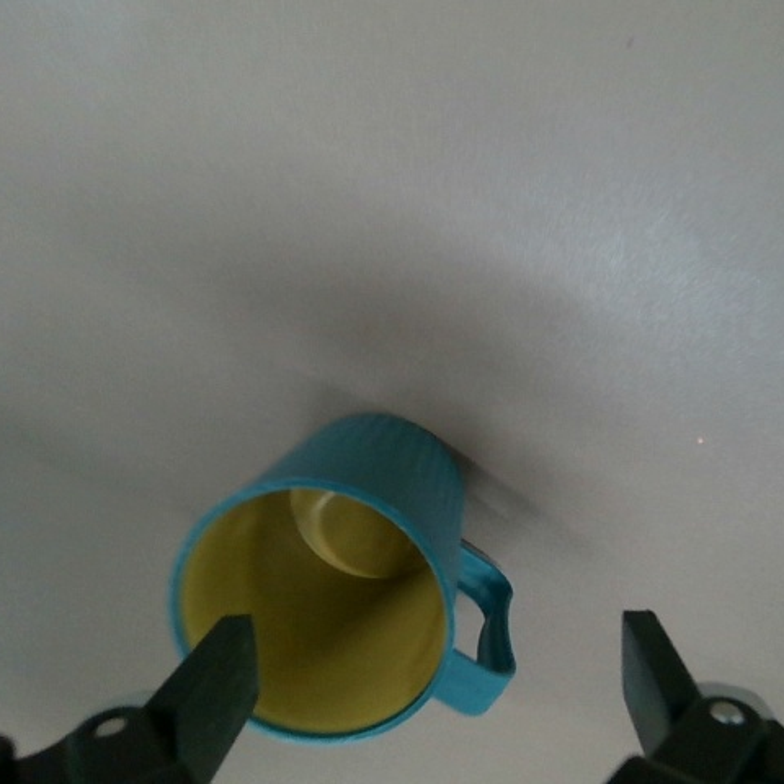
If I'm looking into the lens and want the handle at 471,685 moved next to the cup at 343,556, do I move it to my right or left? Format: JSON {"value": "right"}
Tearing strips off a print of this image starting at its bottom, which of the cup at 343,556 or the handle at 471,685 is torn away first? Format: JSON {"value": "the handle"}
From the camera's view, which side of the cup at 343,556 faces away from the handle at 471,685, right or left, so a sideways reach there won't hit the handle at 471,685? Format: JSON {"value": "left"}
